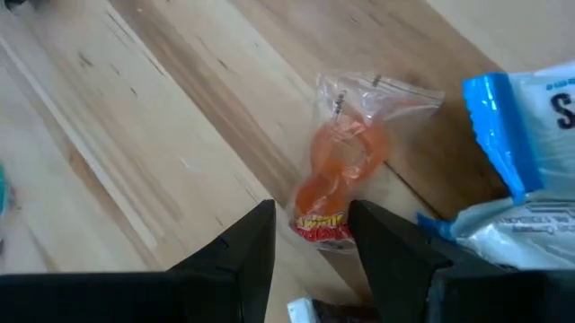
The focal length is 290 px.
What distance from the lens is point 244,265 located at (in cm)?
6.2

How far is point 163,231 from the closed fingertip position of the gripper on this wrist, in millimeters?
66

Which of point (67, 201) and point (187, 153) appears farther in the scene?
point (67, 201)

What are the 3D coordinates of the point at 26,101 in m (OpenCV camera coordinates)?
(-0.128, -0.028, 0.138)

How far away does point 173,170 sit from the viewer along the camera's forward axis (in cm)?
11.1

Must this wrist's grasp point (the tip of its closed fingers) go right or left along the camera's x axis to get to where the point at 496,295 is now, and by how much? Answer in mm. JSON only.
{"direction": "right", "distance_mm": 19}

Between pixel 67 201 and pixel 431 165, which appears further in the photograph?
pixel 67 201

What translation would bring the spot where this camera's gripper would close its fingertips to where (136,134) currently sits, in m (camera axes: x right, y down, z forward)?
(-0.073, -0.029, 0.005)

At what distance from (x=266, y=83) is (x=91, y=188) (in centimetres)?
10.3

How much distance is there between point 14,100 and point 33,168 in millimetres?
34

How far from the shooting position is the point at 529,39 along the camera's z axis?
0.067m

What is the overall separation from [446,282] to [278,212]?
0.182ft

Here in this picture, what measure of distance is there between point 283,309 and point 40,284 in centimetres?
8.7

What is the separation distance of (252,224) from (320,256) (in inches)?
1.12

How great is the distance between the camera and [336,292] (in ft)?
0.315

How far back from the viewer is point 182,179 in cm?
11.0

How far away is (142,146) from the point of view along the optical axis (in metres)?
0.114

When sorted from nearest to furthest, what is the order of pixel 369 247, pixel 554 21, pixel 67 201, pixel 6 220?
pixel 554 21, pixel 369 247, pixel 67 201, pixel 6 220

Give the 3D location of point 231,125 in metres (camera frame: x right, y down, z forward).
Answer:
(-0.021, -0.012, 0.096)

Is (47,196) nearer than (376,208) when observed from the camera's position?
No

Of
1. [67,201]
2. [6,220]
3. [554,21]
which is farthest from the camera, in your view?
[6,220]

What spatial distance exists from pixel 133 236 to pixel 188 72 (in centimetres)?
7.9

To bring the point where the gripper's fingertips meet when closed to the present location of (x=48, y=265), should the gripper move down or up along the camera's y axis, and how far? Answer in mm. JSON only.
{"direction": "down", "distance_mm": 41}

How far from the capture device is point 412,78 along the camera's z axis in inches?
2.92

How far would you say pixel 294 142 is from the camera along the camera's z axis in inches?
3.51

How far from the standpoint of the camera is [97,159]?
0.127m

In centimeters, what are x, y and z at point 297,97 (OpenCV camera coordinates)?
(0.1, -1.9, 8.6)
